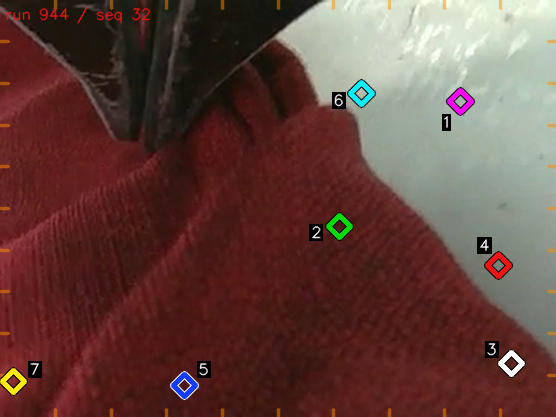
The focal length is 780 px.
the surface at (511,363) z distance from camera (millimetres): 89
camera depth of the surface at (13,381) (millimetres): 114
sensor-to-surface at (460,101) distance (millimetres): 124
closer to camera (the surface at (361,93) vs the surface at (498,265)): surface at (498,265)
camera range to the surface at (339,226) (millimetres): 107
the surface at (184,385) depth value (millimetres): 100
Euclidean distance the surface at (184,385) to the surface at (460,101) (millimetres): 60
